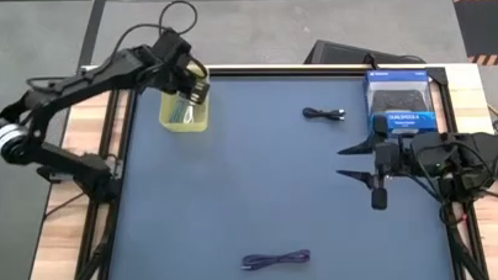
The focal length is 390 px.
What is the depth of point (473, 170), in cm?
71.7
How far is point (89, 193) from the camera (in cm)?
94.6
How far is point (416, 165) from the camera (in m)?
0.745
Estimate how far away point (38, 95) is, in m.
0.678
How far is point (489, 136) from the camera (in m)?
0.736
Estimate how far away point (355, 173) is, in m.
0.781
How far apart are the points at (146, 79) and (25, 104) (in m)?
0.220
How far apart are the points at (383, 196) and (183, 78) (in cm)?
54.3
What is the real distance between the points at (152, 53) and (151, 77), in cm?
5.5
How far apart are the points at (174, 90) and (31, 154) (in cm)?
34.7
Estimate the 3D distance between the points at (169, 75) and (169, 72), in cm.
0.9
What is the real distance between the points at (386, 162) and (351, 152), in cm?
10.6
